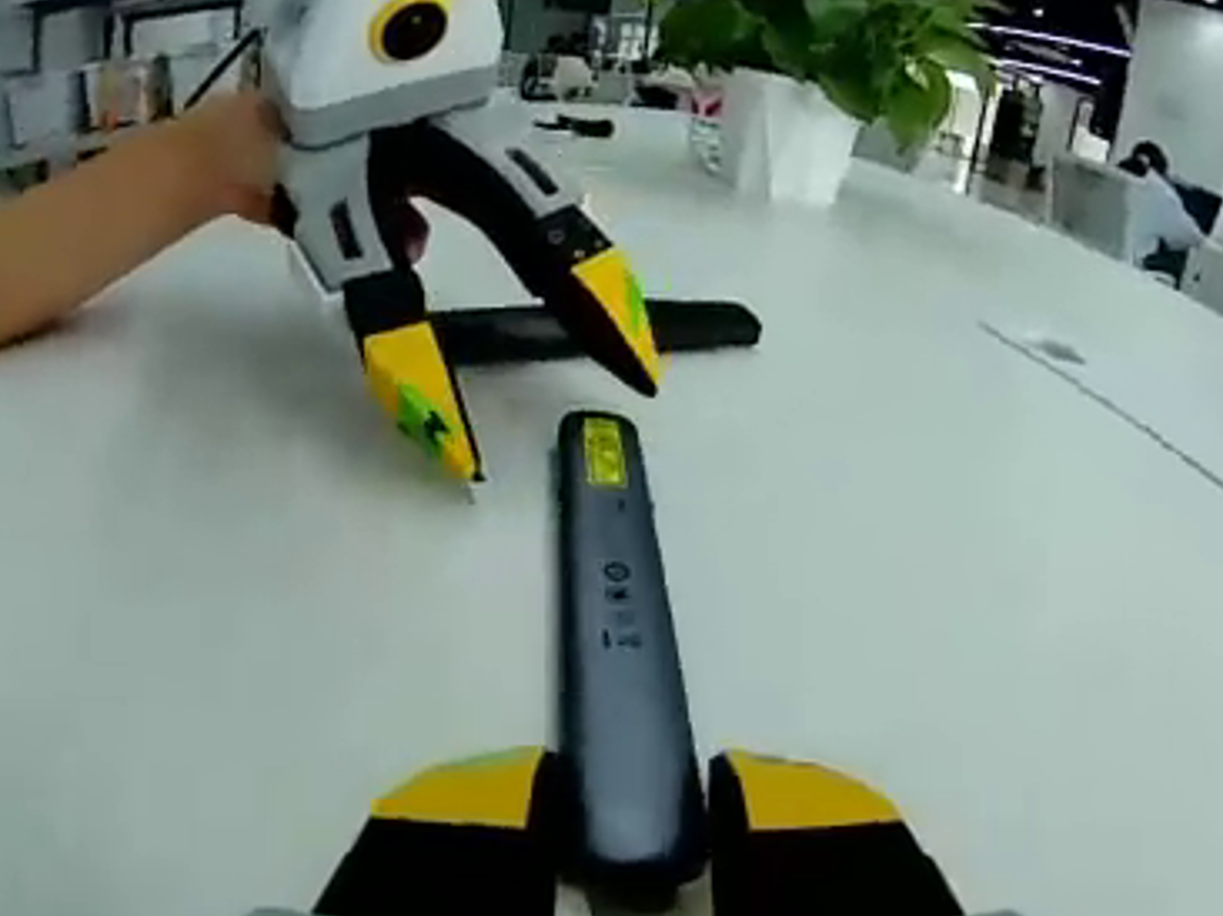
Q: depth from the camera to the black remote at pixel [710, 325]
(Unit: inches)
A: I'd say 12.0in.
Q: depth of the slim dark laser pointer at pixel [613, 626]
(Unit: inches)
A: I'd say 5.7in.
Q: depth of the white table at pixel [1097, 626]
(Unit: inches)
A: I'd say 6.6in.
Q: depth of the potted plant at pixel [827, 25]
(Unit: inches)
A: I'd say 19.9in.
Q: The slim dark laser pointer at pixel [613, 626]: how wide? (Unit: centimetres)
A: Best guess: 2.4cm.
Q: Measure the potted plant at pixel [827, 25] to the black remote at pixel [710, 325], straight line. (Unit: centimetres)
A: That's roughly 39.0cm.
